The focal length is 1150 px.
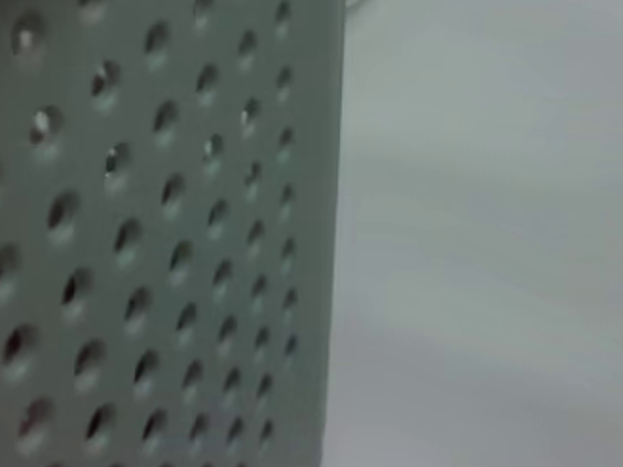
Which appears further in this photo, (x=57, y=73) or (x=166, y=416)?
(x=166, y=416)

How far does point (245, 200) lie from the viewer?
16.0 cm

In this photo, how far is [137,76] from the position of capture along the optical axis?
12.5 centimetres

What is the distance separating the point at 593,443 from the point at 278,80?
0.130m

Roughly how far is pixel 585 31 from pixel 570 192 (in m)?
0.101

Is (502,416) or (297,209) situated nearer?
(297,209)

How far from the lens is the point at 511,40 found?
399mm

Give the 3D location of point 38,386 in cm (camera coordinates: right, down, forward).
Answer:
(-2.9, 1.6, 12.3)

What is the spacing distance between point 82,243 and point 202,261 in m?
0.031

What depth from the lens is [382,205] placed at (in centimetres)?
32.3

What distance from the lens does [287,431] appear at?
8.00 inches

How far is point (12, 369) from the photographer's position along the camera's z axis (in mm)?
118

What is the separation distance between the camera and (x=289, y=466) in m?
0.210

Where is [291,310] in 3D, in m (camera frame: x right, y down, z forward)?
(-0.003, 0.013, 0.189)

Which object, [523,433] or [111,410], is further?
[523,433]

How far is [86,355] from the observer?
0.132 m

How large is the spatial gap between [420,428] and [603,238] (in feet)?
0.282

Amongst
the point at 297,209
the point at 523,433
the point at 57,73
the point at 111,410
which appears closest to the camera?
the point at 57,73

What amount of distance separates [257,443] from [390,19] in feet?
0.834

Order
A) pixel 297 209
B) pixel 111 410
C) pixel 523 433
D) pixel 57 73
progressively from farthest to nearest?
pixel 523 433 → pixel 297 209 → pixel 111 410 → pixel 57 73

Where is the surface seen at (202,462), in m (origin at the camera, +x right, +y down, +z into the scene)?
(-0.016, 0.033, 0.168)

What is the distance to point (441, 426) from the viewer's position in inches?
10.11

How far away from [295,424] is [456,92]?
0.628ft
